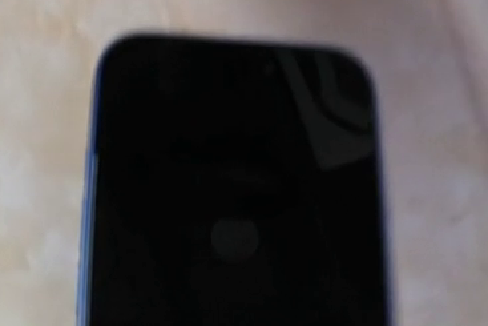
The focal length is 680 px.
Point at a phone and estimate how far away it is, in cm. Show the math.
Pixel: (233, 282)
Edge pixels: (83, 222), (382, 222)
Span in pixels = 382 - 83 = 299 px
True span ≈ 7.1 cm
Distance = focal length * true span / span in pixels = 680 * 7.1 / 299 = 16.1 cm
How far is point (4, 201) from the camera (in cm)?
15.2
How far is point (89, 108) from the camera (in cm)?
16.5
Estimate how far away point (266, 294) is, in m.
0.148
